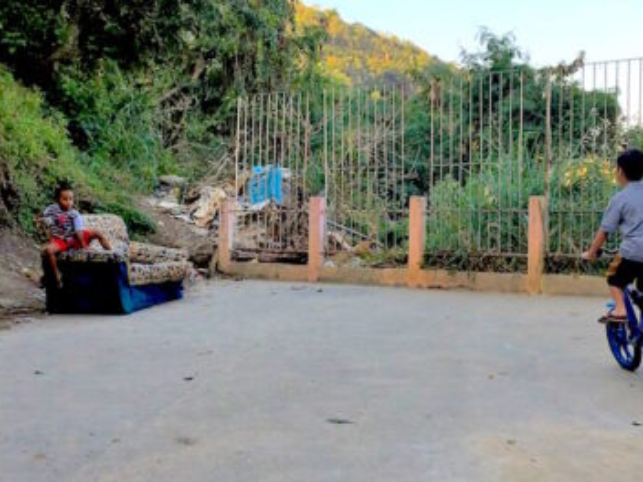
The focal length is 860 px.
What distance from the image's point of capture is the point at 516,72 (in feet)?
42.0

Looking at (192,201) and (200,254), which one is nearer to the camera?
(200,254)

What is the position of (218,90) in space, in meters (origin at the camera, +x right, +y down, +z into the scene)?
(-2.25, -3.30, 19.11)

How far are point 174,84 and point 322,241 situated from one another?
785 cm

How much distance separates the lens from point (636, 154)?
5.27 meters

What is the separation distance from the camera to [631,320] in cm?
540

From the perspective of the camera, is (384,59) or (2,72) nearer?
(2,72)

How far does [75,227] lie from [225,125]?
10428mm

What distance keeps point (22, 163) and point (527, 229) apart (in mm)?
7048

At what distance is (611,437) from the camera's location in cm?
397

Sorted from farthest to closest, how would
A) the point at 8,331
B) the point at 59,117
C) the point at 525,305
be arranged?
the point at 59,117 → the point at 525,305 → the point at 8,331

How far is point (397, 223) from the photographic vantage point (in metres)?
12.4

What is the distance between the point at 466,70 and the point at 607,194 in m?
5.60

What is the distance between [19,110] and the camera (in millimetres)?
12910

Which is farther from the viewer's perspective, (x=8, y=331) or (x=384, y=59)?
(x=384, y=59)

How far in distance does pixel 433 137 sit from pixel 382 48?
74.2ft

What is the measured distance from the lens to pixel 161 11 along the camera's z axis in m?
13.2

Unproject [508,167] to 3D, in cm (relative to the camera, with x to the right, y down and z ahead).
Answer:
(253, -100, 1157)

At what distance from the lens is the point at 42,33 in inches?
529

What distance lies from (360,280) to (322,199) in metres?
1.28

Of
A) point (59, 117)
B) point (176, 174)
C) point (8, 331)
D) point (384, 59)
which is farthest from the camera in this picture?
point (384, 59)

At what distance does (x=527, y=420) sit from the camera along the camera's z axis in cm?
429

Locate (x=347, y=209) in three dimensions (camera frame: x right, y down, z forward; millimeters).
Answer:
(395, -472, 12767)
